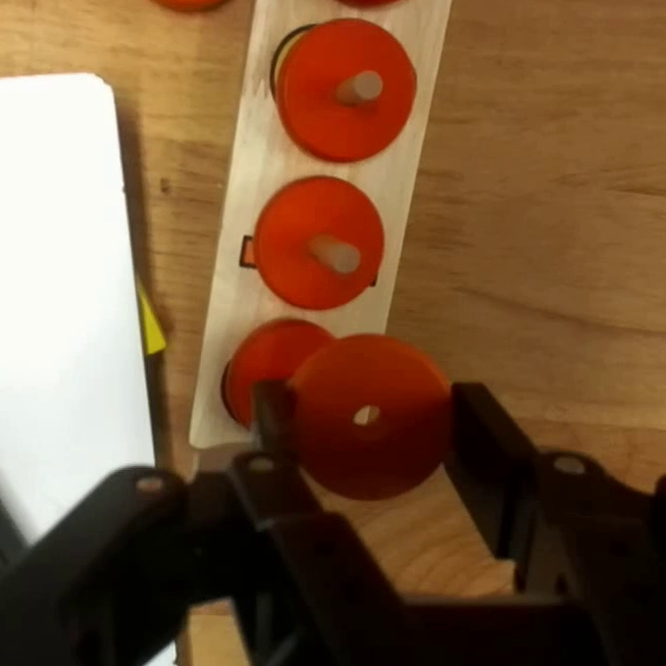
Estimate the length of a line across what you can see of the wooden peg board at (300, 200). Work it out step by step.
Actual span: about 5.3 cm
Edge pixels: (227, 189), (407, 217)
Apparent span = sqrt((407 - 227)^2 + (217 - 189)^2) = 182 px
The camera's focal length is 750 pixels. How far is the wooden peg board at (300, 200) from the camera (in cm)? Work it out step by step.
Depth = focal length * actual span / apparent span = 750 * 5.3 / 182 = 21.8 cm
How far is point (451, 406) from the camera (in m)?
0.165
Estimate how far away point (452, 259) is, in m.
0.232
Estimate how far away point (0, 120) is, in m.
0.187
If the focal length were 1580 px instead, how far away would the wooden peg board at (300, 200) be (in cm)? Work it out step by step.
Depth = focal length * actual span / apparent span = 1580 * 5.3 / 182 = 46.0 cm
